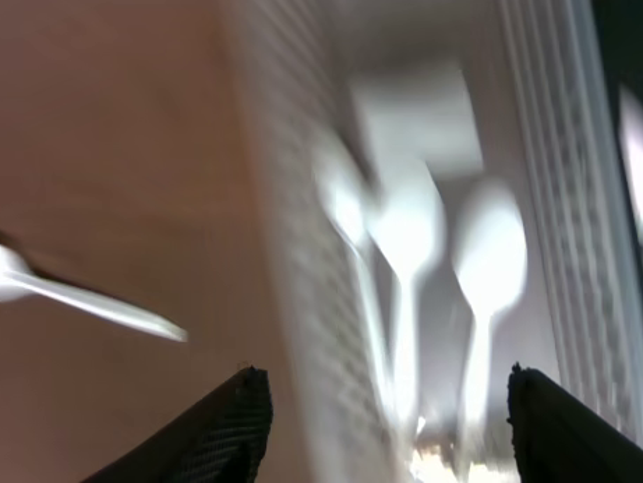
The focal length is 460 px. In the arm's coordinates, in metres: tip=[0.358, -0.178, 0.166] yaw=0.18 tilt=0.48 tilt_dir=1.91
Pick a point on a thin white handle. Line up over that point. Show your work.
Thin white handle: pixel (116, 310)
Spot straight below the gripper: (407, 296)
Gap right in the picture ≈ -0.187 m
Gap up in the picture ≈ -0.015 m
Picture right, in the arm's axes = (cos(yaw), sin(yaw)) = (cos(0.18), sin(0.18)) = (0.984, 0.179)
Picture up, in the arm's axes = (-sin(yaw), cos(yaw)) = (-0.179, 0.984)
Move = gap right * picture right + gap up * picture up = -0.187 * (0.984, 0.179) + (-0.015) * (-0.179, 0.984) = (-0.181, -0.048) m
Goal = tip + move = (0.358, -0.178) + (-0.181, -0.048) = (0.177, -0.226) m
Distance to move = sqrt((-0.181)^2 + (-0.048)^2) = 0.187 m
Lined up to begin with (within 0.02 m)? 0.187 >= 0.02, so no
